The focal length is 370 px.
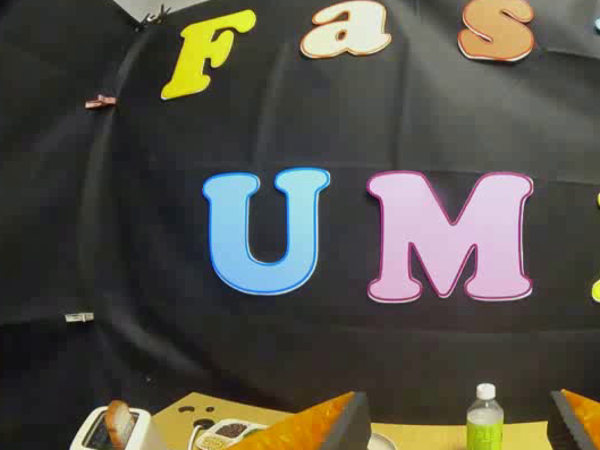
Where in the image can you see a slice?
[118,424]

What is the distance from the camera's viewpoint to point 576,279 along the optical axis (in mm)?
600

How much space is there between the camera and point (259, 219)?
2.895 feet

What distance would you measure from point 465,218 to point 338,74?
1.635ft

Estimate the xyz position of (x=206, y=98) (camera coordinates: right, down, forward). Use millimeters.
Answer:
(-299, -397, 991)

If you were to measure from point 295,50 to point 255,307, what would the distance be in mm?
734

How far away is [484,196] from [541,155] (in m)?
0.163

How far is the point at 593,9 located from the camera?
22.50 inches

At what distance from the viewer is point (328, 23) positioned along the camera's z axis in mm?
874

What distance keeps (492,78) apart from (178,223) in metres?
0.874

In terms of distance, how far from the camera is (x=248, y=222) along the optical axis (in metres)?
0.893

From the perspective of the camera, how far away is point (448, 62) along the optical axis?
0.730 meters

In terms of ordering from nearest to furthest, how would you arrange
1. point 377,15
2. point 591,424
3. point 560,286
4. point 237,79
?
point 591,424
point 560,286
point 377,15
point 237,79

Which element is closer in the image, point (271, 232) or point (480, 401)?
point (480, 401)

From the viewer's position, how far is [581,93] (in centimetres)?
60.0

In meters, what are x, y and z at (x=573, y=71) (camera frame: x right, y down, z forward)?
(0.561, -0.426, 0.607)

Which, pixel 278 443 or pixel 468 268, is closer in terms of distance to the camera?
pixel 278 443

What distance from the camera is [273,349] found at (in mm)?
862
